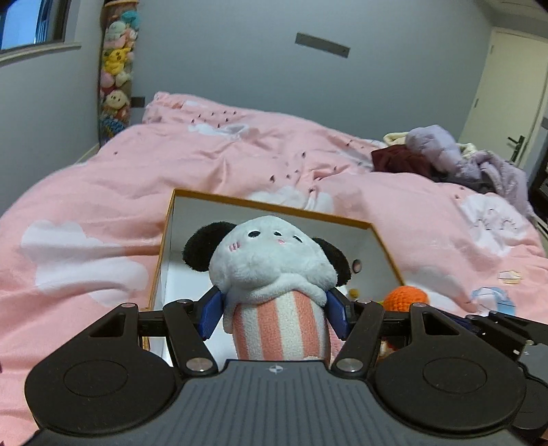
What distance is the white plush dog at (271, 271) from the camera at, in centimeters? It's roughly 12.8 centimeters from the lens.
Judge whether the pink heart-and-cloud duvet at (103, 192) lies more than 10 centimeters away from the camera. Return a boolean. True
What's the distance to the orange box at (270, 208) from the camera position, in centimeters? The depth is 33.3 centimeters.
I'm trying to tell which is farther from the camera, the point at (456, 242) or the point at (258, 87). The point at (258, 87), I'd say.
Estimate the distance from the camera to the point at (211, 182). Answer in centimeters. It's 41.3 centimeters away.
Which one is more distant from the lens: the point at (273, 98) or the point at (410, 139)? The point at (273, 98) is further.
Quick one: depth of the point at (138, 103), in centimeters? Depth: 162.3 centimeters.
